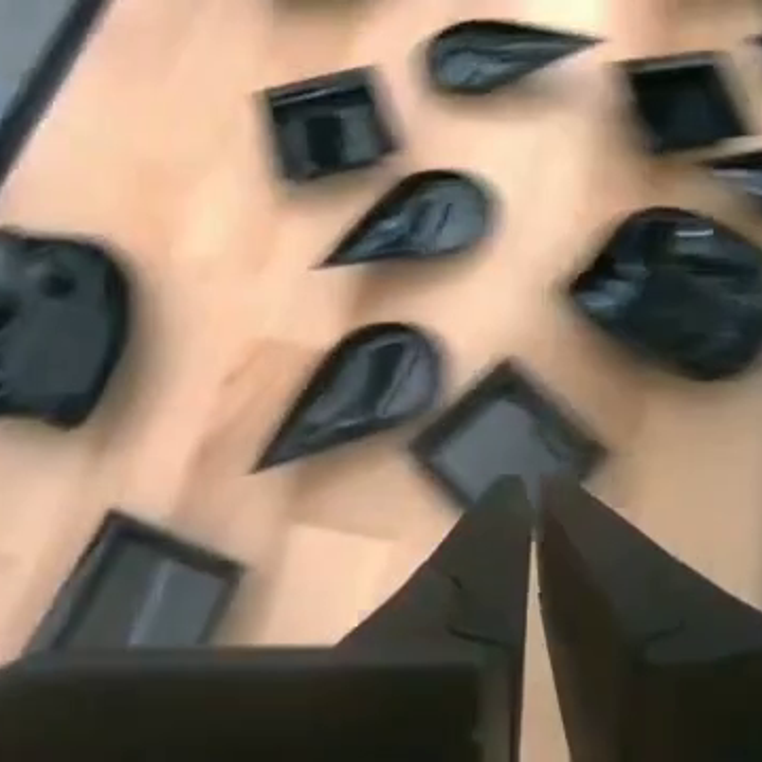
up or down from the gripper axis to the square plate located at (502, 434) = down
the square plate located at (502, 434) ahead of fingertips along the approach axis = 17.1 cm
